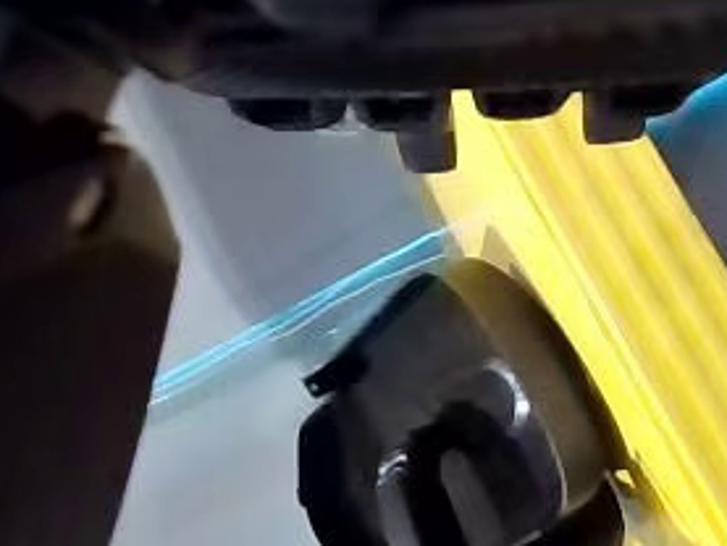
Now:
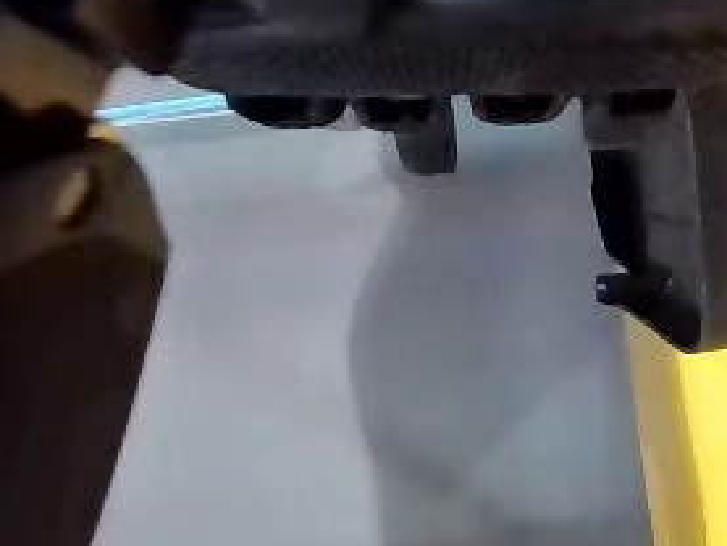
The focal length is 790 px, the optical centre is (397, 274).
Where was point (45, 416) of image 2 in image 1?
on the gripper
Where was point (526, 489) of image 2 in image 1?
out of view
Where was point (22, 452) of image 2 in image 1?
on the gripper
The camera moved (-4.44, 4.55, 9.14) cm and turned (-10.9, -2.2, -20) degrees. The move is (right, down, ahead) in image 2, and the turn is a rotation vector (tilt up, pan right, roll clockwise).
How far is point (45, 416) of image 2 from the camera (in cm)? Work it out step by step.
Same point in image 1: it moves with the camera, so can't triangulate
Estimated depth ≈ 6.1 cm
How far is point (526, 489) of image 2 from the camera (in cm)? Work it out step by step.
Same point in image 1: out of view, so can't triangulate
Estimated depth ≈ 69.4 cm
